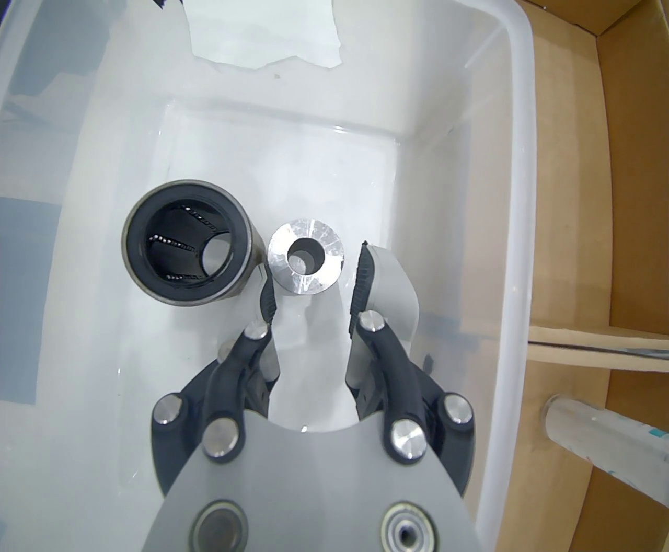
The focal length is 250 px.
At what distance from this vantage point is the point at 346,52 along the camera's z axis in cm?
12.6

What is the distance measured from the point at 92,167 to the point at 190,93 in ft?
0.261

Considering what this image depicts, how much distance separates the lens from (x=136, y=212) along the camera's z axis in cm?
9.8

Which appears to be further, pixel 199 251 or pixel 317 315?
pixel 317 315

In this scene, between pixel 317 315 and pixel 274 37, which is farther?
pixel 317 315

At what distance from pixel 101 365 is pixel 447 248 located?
0.715 ft

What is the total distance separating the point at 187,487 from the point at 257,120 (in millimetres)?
198

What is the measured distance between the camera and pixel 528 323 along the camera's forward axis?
86mm

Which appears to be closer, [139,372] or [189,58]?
[189,58]

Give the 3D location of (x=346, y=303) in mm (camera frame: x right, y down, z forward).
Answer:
(14, 28, 180)

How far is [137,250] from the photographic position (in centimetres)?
9.6

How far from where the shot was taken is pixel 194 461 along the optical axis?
2.06 inches

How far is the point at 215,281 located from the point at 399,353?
0.246 feet

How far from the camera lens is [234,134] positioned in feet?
0.573

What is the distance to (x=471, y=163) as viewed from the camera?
11.4 centimetres

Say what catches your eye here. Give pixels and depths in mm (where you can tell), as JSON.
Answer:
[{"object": "bin wall", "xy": [502, 209], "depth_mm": 94}, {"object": "bottle", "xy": [601, 434]}, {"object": "small silver metal sleeve", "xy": [320, 245], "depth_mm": 126}, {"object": "black bore", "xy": [186, 243], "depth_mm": 131}]

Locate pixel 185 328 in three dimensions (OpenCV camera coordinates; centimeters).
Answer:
(-9.3, 4.2, 16.3)

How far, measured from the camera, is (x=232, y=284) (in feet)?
0.332
